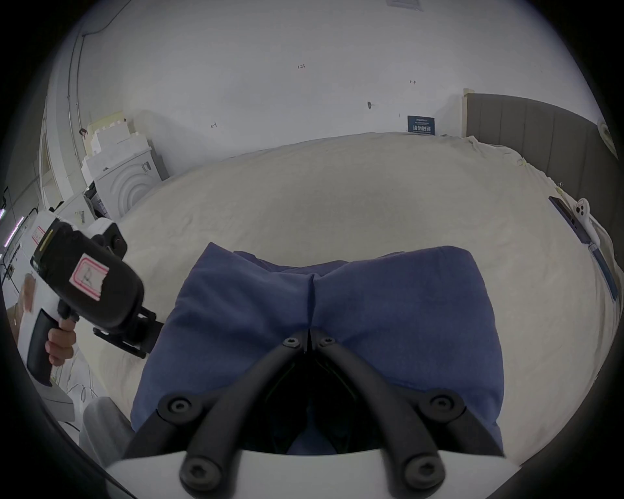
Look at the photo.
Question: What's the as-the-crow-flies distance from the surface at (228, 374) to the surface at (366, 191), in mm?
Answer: 292 mm

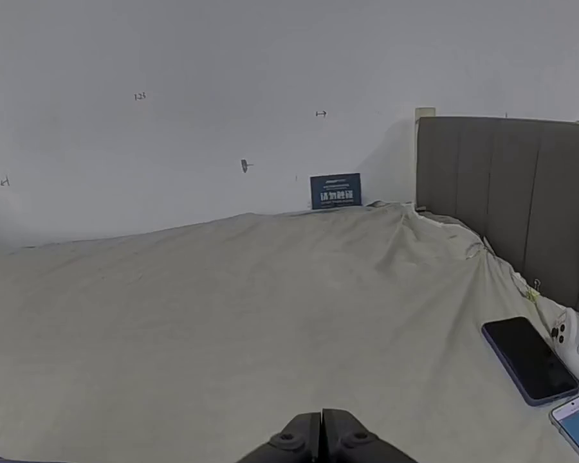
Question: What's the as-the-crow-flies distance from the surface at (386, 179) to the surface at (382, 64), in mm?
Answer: 412 mm

